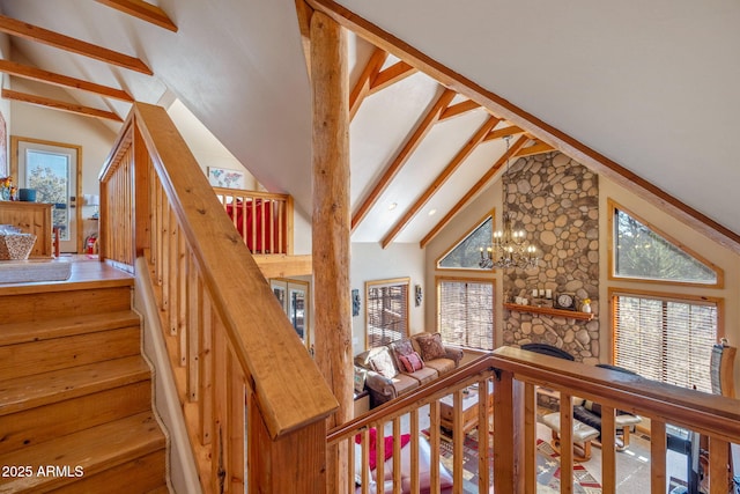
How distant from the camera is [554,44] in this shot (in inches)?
65.6

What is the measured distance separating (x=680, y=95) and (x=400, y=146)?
365 cm

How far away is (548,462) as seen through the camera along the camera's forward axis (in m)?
4.88

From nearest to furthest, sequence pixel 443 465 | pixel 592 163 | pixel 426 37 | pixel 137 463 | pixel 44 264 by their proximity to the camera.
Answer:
pixel 137 463 → pixel 44 264 → pixel 426 37 → pixel 592 163 → pixel 443 465

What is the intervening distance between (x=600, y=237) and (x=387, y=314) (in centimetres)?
448

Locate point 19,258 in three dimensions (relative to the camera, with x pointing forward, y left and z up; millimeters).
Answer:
(2492, 2523, -83)

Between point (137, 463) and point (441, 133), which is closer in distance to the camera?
point (137, 463)

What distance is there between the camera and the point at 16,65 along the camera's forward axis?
13.5ft

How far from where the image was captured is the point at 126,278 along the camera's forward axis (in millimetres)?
1699

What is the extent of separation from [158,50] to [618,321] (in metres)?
8.24

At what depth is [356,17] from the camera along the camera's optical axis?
2.37 metres

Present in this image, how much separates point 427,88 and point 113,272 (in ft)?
12.3

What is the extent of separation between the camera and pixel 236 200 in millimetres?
4664

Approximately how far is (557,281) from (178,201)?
7.56 meters

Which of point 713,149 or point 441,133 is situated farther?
point 441,133

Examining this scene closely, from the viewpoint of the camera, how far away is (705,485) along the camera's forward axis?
147 inches

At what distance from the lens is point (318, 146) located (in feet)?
8.29

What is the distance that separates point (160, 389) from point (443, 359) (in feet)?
22.9

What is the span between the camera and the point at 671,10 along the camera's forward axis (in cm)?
123

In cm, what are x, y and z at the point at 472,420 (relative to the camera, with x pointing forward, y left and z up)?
(559, -165, -280)

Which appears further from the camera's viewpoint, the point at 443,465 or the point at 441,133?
the point at 441,133

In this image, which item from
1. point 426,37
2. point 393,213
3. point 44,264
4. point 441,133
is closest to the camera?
point 44,264

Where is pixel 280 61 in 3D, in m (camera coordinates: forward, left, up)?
(3.14, 0.81, 1.68)
